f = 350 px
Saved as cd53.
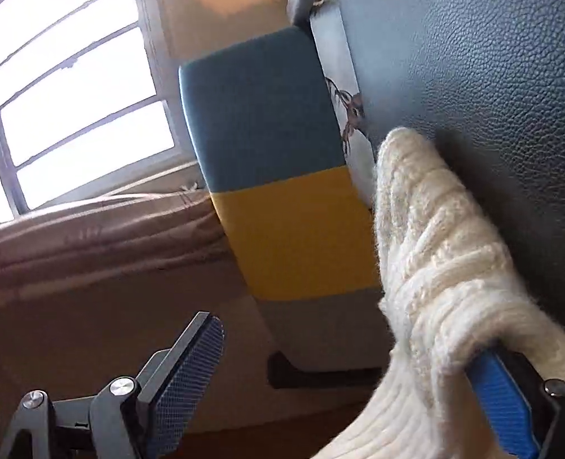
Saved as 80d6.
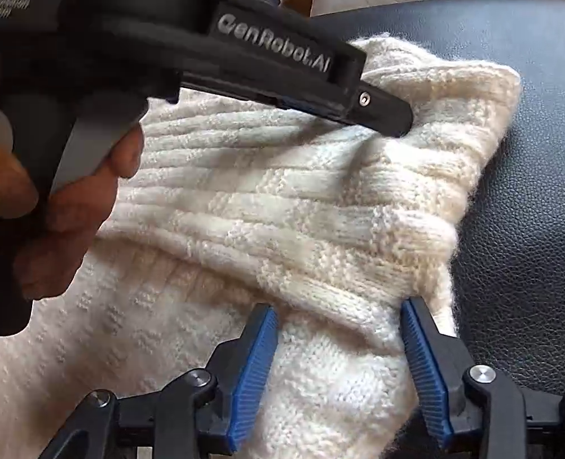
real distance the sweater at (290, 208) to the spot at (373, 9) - 0.215 metres
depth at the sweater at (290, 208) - 0.151 metres
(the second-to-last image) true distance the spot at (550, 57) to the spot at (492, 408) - 0.103 metres
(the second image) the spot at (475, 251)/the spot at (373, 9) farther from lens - the spot at (373, 9)
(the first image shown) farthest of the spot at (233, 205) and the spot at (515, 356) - the spot at (233, 205)
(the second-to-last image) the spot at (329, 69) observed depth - 0.644 metres
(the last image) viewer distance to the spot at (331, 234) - 0.134 metres
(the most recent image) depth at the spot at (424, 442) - 0.093 metres
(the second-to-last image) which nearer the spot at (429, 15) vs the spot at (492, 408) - the spot at (492, 408)
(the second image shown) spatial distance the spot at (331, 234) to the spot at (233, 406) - 0.078 metres
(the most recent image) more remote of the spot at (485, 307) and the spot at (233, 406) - the spot at (485, 307)
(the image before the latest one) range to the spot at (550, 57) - 0.064 metres
